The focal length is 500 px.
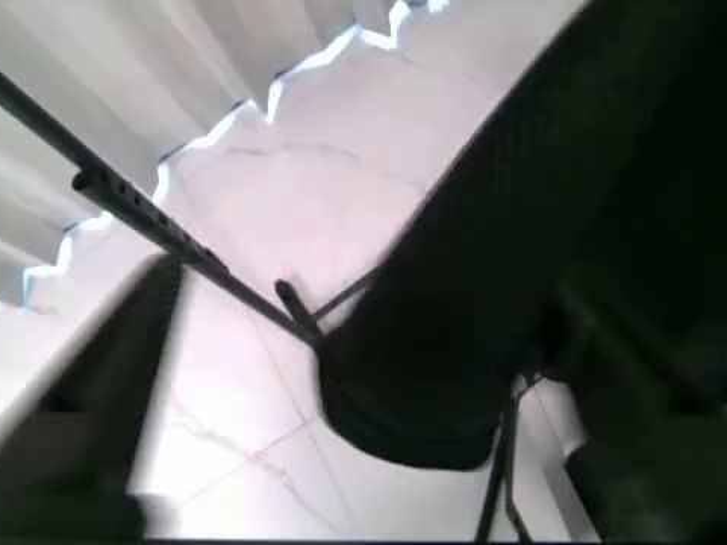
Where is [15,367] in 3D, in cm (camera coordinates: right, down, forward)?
(-95.6, 26.1, 126.2)

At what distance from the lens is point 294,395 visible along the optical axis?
42.55 inches

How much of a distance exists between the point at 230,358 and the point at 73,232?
675mm

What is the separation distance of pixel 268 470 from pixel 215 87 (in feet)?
3.23

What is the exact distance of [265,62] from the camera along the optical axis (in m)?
1.33

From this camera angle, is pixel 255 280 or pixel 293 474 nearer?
pixel 293 474

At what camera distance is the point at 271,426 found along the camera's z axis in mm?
1067

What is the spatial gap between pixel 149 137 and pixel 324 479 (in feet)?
3.24

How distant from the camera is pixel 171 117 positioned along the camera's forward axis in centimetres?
129.1

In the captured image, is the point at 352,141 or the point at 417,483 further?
the point at 352,141

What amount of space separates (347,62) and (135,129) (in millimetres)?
608

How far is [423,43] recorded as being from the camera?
1354mm

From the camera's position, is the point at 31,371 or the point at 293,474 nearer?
the point at 293,474

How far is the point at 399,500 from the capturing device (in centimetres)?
96.6

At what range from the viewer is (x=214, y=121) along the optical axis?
138.4 centimetres

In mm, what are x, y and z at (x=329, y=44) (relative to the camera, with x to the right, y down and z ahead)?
(-100, -649, 1404)

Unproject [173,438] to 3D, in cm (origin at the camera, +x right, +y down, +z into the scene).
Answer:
(-44.1, 38.4, 110.2)

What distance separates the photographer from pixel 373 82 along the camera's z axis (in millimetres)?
1346

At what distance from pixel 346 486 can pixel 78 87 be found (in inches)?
41.15

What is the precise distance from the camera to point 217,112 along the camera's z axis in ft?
4.50

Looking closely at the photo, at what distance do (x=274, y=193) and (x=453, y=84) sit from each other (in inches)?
21.03
